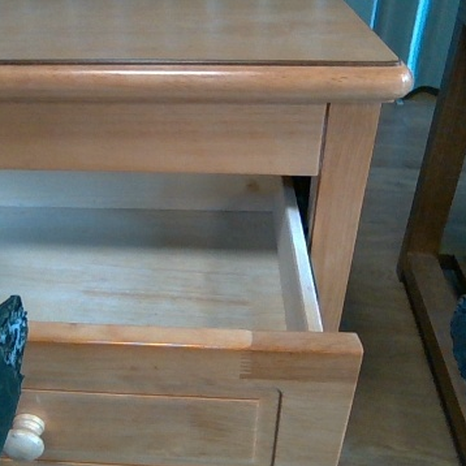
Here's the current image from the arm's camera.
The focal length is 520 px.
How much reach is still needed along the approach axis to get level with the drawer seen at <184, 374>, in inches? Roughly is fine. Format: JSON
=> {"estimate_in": 4}
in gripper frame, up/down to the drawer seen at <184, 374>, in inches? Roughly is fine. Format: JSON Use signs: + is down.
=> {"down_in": 6}
